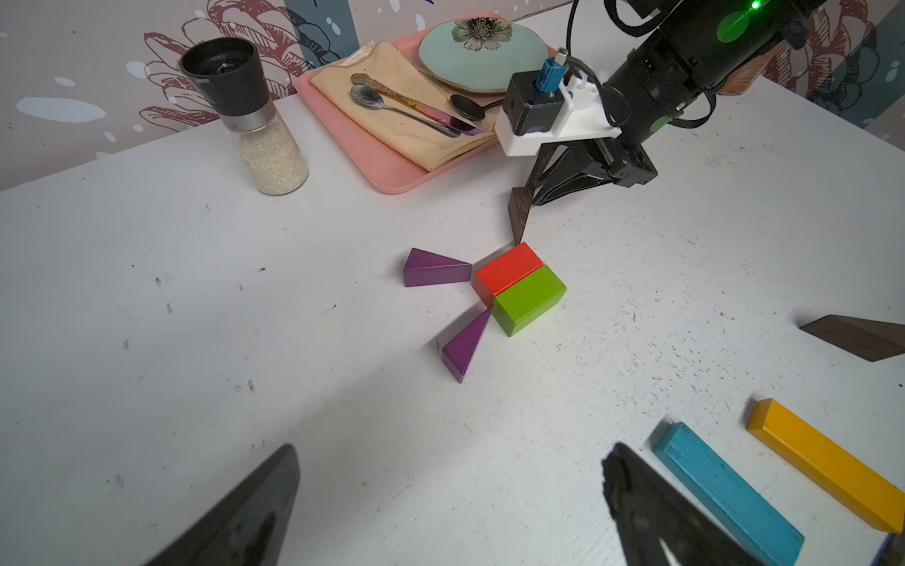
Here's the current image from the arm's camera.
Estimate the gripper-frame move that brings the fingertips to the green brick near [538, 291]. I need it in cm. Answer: Right 7.8 cm, down 5.0 cm, forward 18.3 cm.
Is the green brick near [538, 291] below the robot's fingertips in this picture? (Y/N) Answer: N.
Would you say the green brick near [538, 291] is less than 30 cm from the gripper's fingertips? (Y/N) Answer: Y
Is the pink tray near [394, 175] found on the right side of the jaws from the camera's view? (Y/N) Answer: N
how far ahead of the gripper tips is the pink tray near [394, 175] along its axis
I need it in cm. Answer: Approximately 33.0 cm.
